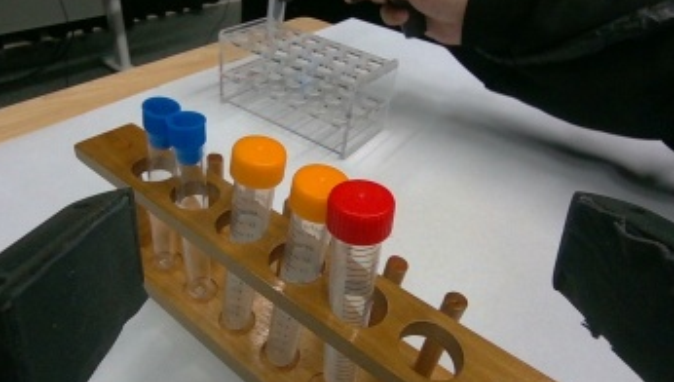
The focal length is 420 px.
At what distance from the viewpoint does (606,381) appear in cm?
24.8

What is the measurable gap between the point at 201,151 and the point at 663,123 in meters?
0.37

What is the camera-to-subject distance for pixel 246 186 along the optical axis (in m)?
0.16

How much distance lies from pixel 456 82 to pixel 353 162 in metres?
0.25

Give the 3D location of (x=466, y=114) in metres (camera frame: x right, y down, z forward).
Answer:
(0.146, -0.087, 0.491)

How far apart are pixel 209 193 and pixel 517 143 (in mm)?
356

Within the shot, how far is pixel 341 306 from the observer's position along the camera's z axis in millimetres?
149

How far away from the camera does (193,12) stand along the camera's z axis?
252.3cm

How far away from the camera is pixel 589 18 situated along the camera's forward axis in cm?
34.4

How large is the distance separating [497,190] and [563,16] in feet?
0.48

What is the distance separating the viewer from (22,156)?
32.6 cm

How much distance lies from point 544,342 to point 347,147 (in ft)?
0.70

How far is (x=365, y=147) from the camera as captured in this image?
16.01 inches

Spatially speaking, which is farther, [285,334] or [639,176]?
[639,176]

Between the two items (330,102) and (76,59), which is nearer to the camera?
(330,102)

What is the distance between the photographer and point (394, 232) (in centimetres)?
31.8

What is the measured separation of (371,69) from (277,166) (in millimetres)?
252

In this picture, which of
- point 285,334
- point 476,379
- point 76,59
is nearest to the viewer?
point 476,379

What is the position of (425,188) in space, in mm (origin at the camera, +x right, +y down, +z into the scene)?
(75, -3, 369)

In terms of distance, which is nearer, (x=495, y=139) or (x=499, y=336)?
(x=499, y=336)

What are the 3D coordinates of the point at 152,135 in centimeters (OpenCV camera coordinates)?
(-8.2, -2.5, 18.2)

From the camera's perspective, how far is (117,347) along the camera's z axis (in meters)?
0.22

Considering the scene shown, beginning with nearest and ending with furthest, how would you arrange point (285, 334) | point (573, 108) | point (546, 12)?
point (285, 334) → point (546, 12) → point (573, 108)
